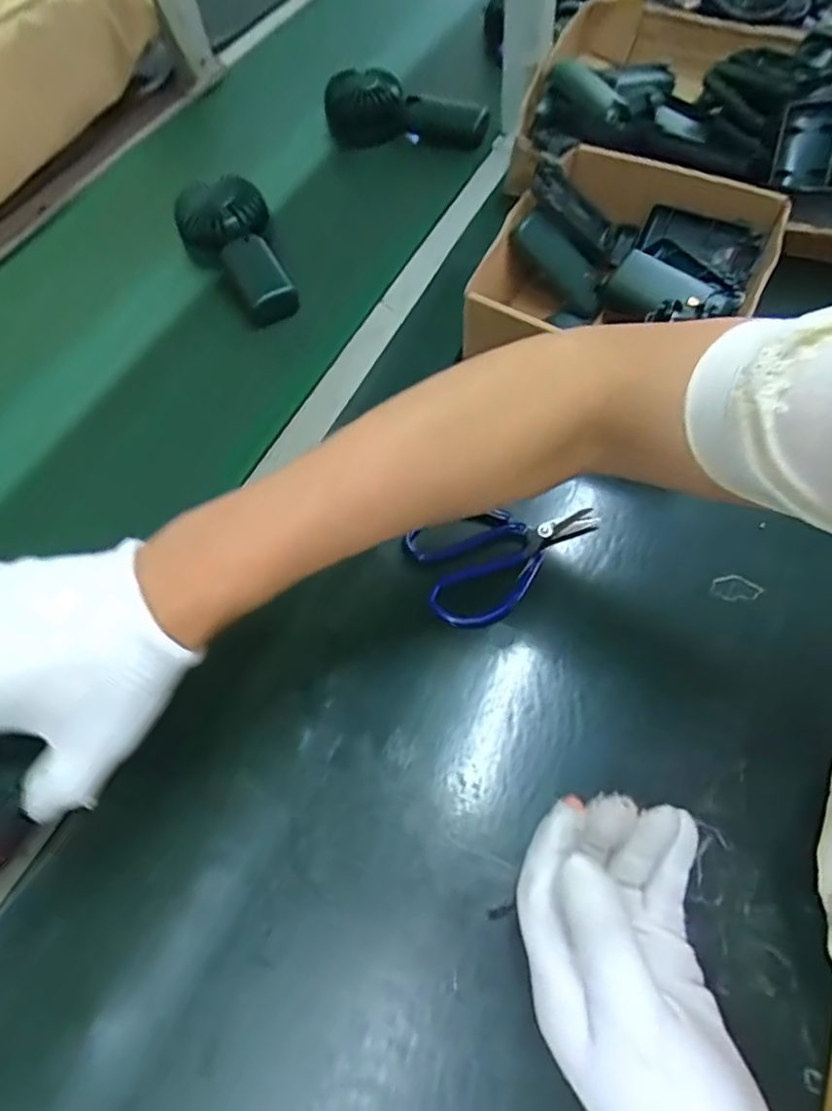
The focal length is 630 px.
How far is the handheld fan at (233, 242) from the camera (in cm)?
57.3
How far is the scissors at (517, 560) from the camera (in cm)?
42.0
